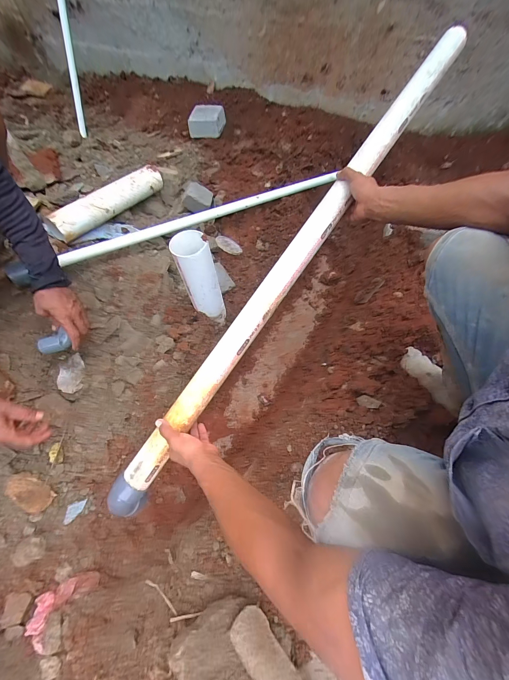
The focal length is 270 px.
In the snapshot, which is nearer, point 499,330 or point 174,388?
point 499,330

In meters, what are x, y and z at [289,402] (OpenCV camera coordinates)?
(0.105, 0.189, 0.833)

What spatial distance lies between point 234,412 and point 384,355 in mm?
505

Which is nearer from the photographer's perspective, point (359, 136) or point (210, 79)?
point (359, 136)

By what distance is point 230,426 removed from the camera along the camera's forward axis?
36.06 inches

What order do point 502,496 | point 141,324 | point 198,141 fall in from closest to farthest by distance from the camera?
point 502,496
point 141,324
point 198,141

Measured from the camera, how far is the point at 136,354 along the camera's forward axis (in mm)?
785

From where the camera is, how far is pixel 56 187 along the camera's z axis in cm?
104.7

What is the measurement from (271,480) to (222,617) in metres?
0.24

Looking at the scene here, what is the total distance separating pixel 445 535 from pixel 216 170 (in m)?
1.48

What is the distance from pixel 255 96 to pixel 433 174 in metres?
1.08

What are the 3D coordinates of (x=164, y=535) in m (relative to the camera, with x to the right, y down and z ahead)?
(-0.237, 0.516, 0.726)

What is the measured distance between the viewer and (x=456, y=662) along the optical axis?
0.14 m

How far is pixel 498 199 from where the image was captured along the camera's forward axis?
0.40 m

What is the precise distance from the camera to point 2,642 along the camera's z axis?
22.60 inches

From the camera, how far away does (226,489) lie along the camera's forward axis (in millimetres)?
403

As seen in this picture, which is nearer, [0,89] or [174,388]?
[174,388]

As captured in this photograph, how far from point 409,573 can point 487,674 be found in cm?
5.9

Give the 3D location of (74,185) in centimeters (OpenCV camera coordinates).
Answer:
(-70.6, -60.5, 107.6)

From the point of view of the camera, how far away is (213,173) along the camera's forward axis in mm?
1286

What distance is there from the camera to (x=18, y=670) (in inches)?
21.35

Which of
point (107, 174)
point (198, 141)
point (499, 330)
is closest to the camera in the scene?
point (499, 330)

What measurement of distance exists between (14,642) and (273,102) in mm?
2400
